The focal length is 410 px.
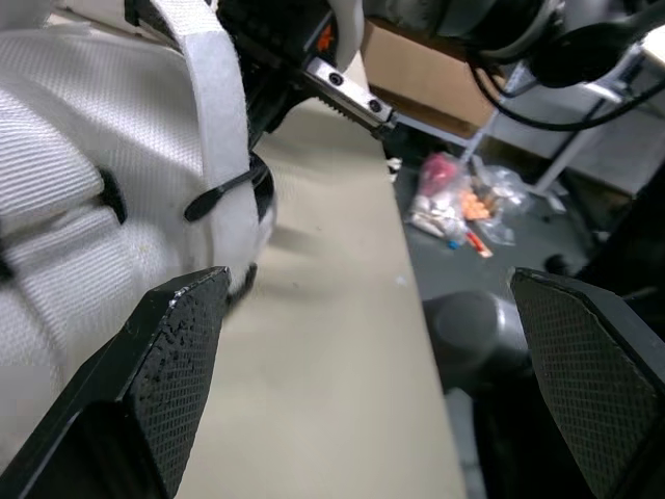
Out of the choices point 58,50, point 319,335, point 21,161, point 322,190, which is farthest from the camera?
point 322,190

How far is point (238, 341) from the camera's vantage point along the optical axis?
15.1 cm

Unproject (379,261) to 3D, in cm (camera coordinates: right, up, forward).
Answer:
(2.4, -0.6, 21.4)

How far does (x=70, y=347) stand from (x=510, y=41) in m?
0.288

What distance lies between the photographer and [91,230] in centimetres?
9.3

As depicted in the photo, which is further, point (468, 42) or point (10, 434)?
point (468, 42)

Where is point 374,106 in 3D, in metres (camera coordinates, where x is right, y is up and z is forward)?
(0.017, 0.061, 0.175)

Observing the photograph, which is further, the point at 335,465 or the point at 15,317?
the point at 335,465

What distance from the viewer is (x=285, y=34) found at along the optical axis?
0.154 m

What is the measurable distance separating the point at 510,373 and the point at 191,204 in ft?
1.043

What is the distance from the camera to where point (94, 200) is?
3.79 inches

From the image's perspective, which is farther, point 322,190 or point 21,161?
point 322,190

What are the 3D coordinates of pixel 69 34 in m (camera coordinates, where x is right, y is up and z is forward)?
(-0.077, 0.062, 0.118)

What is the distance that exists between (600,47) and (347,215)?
19.7 centimetres

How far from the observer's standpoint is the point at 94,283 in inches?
3.64

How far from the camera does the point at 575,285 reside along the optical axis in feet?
0.271

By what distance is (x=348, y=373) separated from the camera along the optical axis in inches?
6.27

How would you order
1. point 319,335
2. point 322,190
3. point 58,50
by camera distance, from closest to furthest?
1. point 58,50
2. point 319,335
3. point 322,190

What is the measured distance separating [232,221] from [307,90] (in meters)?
0.087

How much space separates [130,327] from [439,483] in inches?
4.85

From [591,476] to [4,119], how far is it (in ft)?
0.428

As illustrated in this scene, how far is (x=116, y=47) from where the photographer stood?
0.402 ft

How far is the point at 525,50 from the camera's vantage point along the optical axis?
0.264 m
